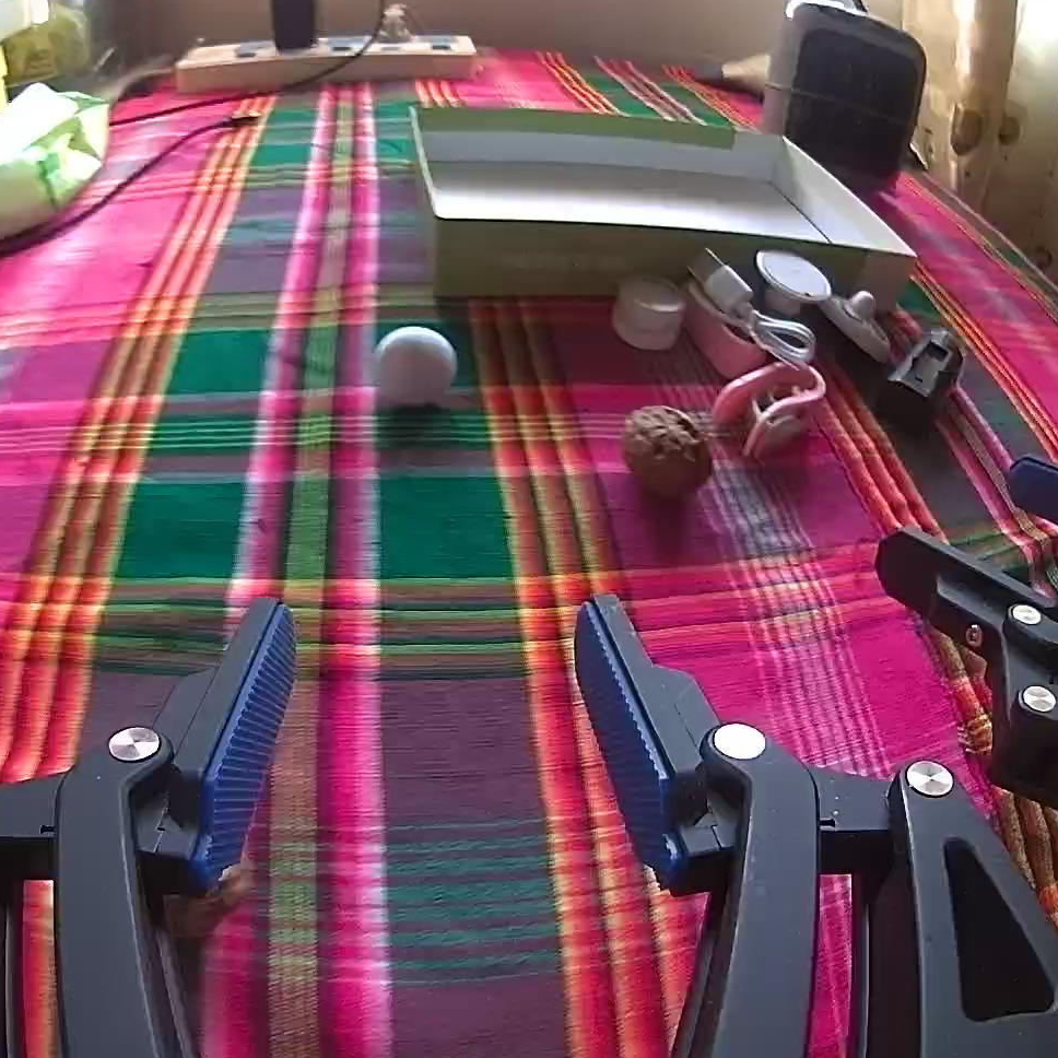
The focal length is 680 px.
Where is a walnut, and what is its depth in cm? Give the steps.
Location: (666, 449)
Edges: (660, 405), (673, 496)
Apparent size = sqrt((673 - 660)^2 + (496 - 405)^2) = 92 px
Real size: about 2.7 cm
Depth = focal length * real size / apparent size = 680 * 2.7 / 92 = 20.0 cm
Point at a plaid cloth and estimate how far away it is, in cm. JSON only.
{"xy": [126, 434], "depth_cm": 21.1}
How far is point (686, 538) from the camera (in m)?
0.188
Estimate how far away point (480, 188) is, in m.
0.338
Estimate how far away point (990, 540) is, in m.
0.185
